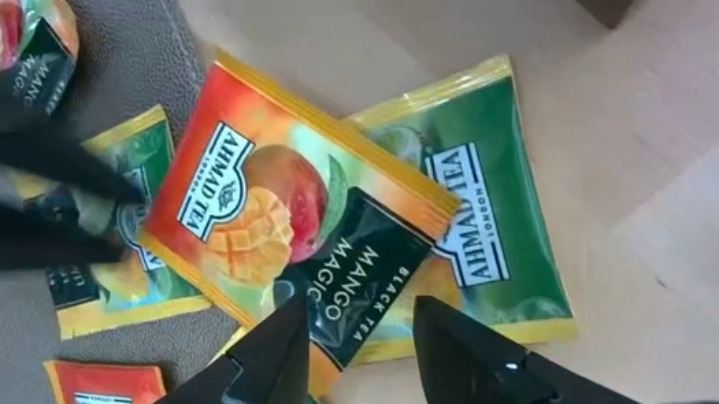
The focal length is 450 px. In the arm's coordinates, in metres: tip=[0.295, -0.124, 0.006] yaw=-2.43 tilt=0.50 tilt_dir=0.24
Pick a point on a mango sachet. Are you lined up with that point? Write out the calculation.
Mango sachet: at (288, 206)
Going straight down, the gripper lands at: (378, 315)
Gap right in the image ≈ -0.025 m
Gap up in the image ≈ 0.028 m
Image right, in the arm's axes = (cos(yaw), sin(yaw)) = (cos(-2.43), sin(-2.43)) = (-0.757, -0.653)
Image up, in the arm's axes = (-sin(yaw), cos(yaw)) = (0.653, -0.757)
Move = gap right × image right + gap up × image up = -0.025 × (-0.757, -0.653) + 0.028 × (0.653, -0.757) = (0.037, -0.005) m
New position = tip + move = (0.295, -0.124) + (0.037, -0.005) = (0.332, -0.129) m
Distance to move = √(0.037² + (-0.005)²) = 0.037 m
Lined up (within 0.02 m)? 0.037 ≥ 0.02, so no
